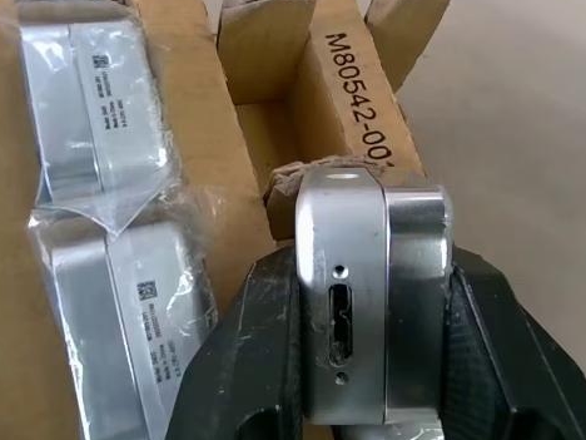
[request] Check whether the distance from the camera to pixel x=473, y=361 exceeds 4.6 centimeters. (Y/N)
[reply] Y
